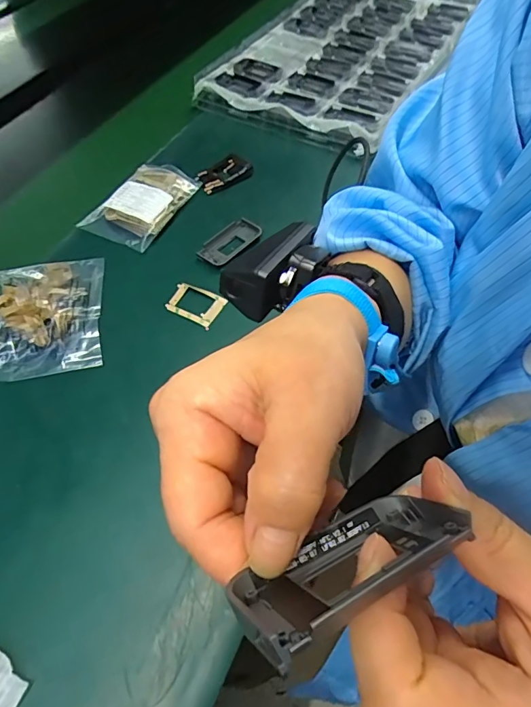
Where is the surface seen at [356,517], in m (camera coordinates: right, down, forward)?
(0.033, 0.059, 0.156)

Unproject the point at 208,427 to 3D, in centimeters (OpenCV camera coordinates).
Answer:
(-1.9, 2.5, 14.6)

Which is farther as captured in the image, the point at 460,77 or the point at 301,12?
the point at 301,12

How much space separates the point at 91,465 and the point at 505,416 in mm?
299

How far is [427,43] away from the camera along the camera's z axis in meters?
0.718

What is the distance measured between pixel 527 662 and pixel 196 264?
42.2 cm

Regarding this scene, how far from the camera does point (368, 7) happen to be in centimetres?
80.7

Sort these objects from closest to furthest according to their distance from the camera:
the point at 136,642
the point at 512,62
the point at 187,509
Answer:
the point at 187,509
the point at 512,62
the point at 136,642

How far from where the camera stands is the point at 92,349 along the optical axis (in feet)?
1.303

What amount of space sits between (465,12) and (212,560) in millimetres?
989

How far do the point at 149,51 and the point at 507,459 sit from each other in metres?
1.046

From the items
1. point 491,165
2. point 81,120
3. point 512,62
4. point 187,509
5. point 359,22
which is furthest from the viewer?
point 81,120

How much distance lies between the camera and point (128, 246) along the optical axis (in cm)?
48.2

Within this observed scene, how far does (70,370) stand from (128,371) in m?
0.050

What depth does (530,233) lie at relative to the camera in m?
0.211

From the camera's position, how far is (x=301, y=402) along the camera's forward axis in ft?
0.452

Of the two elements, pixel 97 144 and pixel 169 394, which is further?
pixel 97 144

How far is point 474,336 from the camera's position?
0.244 m

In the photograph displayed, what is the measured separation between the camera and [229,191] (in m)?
0.542

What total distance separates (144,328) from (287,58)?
0.525 m

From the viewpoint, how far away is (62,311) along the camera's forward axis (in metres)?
0.415

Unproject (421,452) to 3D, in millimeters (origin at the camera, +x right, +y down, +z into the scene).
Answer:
(132, 83, 368)

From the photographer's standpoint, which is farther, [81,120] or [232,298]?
[81,120]
